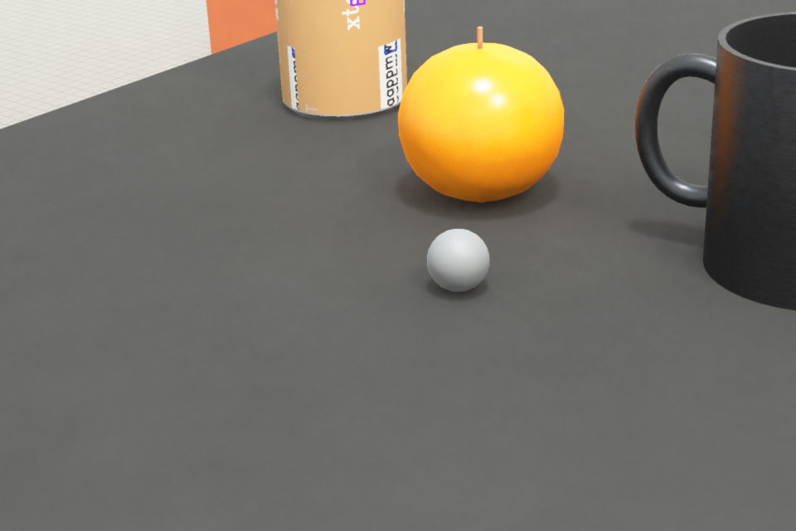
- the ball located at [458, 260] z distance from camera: 56.2 cm
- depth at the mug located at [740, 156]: 54.3 cm
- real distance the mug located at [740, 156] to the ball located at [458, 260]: 12.1 cm
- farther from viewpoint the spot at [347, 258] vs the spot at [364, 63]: The spot at [364, 63]
